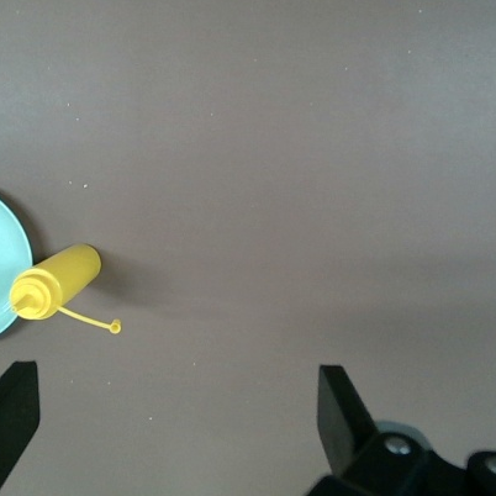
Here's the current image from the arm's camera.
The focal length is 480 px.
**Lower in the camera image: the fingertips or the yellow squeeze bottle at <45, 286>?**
The fingertips

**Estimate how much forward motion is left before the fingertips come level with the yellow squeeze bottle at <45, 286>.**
249 millimetres

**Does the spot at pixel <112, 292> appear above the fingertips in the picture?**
Yes

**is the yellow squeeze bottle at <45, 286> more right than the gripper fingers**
No

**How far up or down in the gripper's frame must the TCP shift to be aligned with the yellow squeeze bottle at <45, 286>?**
43 millimetres down

